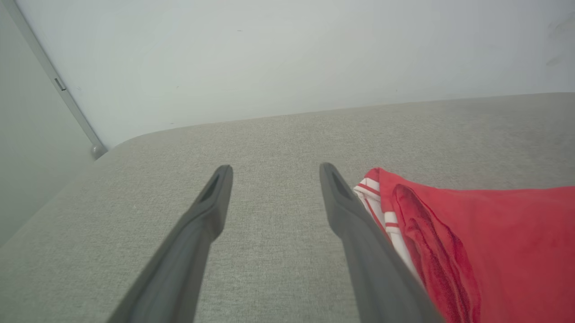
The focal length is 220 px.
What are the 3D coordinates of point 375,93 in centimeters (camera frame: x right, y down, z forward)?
(24.9, -17.1, 62.6)

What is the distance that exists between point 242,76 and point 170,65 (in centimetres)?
20.2

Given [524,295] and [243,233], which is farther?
[243,233]

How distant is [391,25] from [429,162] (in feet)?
1.404

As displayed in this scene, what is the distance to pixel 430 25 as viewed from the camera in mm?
534

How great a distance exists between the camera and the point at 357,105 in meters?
0.642

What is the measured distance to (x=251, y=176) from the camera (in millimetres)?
288

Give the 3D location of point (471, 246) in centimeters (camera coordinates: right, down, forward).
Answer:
(12.9, 6.6, 15.0)

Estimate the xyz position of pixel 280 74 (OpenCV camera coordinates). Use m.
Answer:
(-0.023, -0.218, 0.603)

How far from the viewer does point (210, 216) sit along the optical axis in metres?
0.083

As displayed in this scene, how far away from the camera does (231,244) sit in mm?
210

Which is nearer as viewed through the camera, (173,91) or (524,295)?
(524,295)

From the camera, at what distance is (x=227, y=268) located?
0.630ft

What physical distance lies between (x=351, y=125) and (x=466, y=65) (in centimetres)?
46.7

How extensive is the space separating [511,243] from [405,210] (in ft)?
0.249

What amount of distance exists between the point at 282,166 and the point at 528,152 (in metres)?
0.317

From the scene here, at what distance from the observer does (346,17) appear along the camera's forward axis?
527mm

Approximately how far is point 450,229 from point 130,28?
0.757 metres

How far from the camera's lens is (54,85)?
1.959 feet

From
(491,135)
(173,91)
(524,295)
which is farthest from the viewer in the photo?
(173,91)

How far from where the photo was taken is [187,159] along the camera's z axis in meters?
0.348

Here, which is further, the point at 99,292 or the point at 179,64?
the point at 179,64

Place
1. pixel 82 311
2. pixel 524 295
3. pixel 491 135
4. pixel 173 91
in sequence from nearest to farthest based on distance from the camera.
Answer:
pixel 524 295 < pixel 82 311 < pixel 491 135 < pixel 173 91
